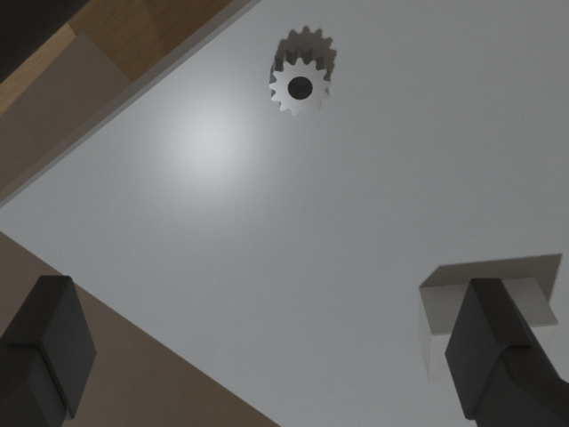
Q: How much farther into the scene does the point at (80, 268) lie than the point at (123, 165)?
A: ~42mm.
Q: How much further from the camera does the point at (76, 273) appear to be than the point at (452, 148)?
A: ~52mm.
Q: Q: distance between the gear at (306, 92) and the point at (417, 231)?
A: ~102mm.
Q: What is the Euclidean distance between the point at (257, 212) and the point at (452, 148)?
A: ~99mm.
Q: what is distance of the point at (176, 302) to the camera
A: ~297mm.
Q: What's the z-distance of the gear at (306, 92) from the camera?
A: ~206mm.
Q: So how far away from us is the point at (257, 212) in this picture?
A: ~254mm.
